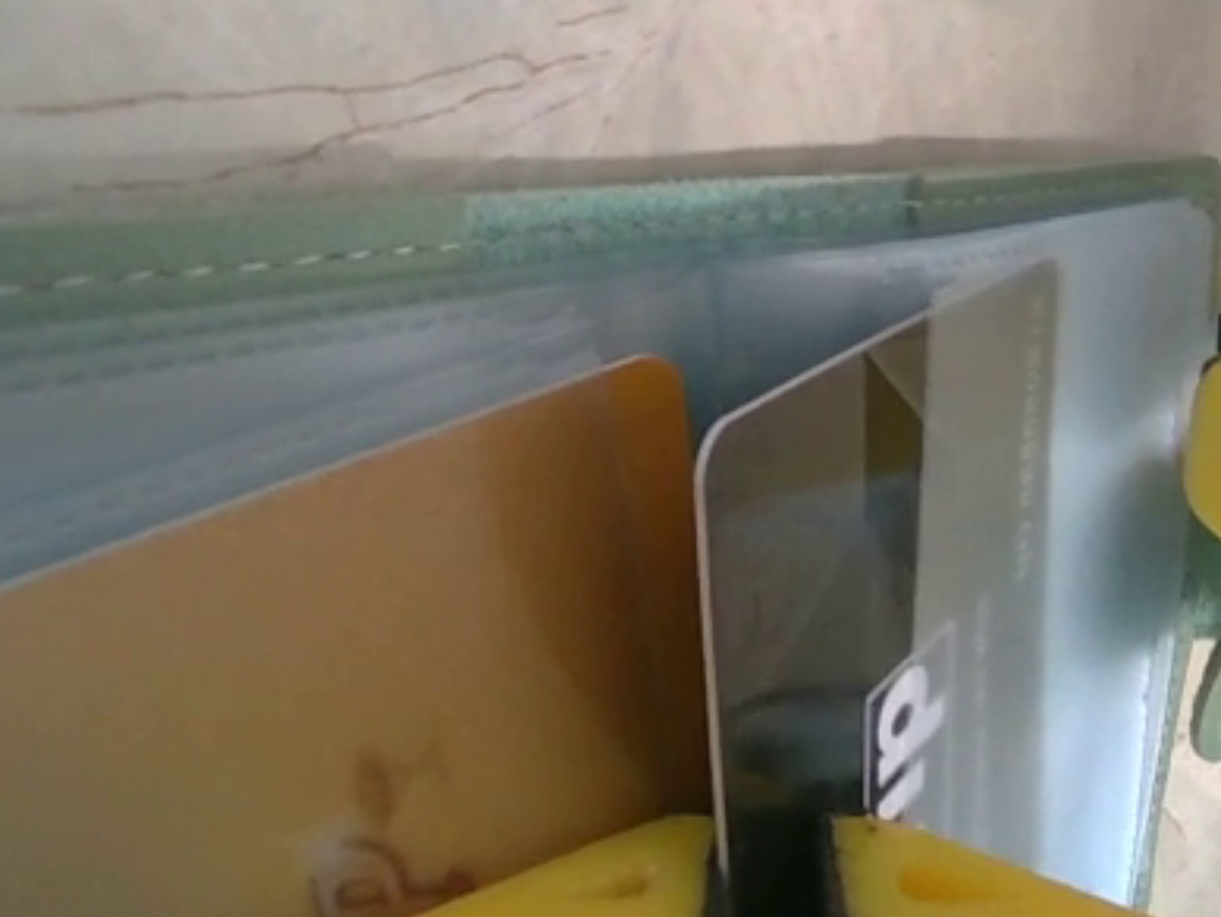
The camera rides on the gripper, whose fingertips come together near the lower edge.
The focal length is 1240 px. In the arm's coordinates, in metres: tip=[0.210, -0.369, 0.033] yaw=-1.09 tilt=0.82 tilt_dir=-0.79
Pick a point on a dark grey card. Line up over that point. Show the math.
Dark grey card: at (861, 604)
Where the gripper would land: (693, 837)
Gap right in the image ≈ 0.012 m
Gap up in the image ≈ 0.019 m
Image right, in the arm's axes = (cos(yaw), sin(yaw)) = (cos(-1.09), sin(-1.09)) = (0.462, -0.887)
Image up, in the arm's axes = (-sin(yaw), cos(yaw)) = (0.887, 0.462)
Move = gap right × image right + gap up × image up = 0.012 × (0.462, -0.887) + 0.019 × (0.887, 0.462) = (0.022, -0.002) m
Goal = tip + move = (0.210, -0.369) + (0.022, -0.002) = (0.232, -0.371) m
Distance to move = √(0.022² + (-0.002)²) = 0.022 m
Already lined up (within 0.02 m)? 0.022 ≥ 0.02, so no
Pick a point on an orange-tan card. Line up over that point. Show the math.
Orange-tan card: at (252, 698)
Where the gripper would land: (693, 837)
Gap right in the image ≈ -0.033 m
Gap up in the image ≈ 0.023 m
Image right, in the arm's axes = (cos(yaw), sin(yaw)) = (cos(-1.09), sin(-1.09)) = (0.462, -0.887)
Image up, in the arm's axes = (-sin(yaw), cos(yaw)) = (0.887, 0.462)
Move = gap right × image right + gap up × image up = -0.033 × (0.462, -0.887) + 0.023 × (0.887, 0.462) = (0.005, 0.040) m
Goal = tip + move = (0.210, -0.369) + (0.005, 0.040) = (0.215, -0.329) m
Distance to move = √(0.005² + 0.040²) = 0.040 m
Already lined up (within 0.02 m)? 0.040 ≥ 0.02, so no
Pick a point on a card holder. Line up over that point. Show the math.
Card holder: at (569, 233)
Where the gripper would land: (693, 837)
Gap right in the image ≈ -0.006 m
Gap up in the image ≈ 0.048 m
Image right, in the arm's axes = (cos(yaw), sin(yaw)) = (cos(-1.09), sin(-1.09)) = (0.462, -0.887)
Image up, in the arm's axes = (-sin(yaw), cos(yaw)) = (0.887, 0.462)
Move = gap right × image right + gap up × image up = -0.006 × (0.462, -0.887) + 0.048 × (0.887, 0.462) = (0.040, 0.027) m
Goal = tip + move = (0.210, -0.369) + (0.040, 0.027) = (0.250, -0.342) m
Distance to move = √(0.040² + 0.027²) = 0.048 m
Already lined up (within 0.02 m)? 0.048 ≥ 0.02, so no
